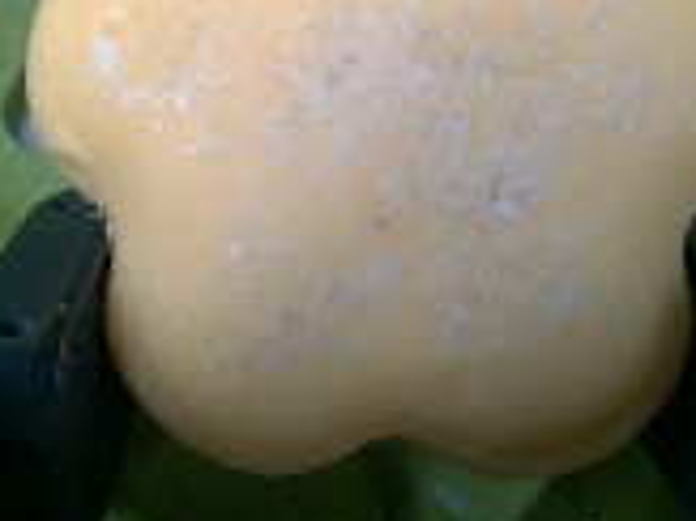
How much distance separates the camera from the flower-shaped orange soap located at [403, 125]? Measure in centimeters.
6.3 cm
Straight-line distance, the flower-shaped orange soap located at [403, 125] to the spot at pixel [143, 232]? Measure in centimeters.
2.0 cm
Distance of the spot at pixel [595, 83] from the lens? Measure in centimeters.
6.4 cm
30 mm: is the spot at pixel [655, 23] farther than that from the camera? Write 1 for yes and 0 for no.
1
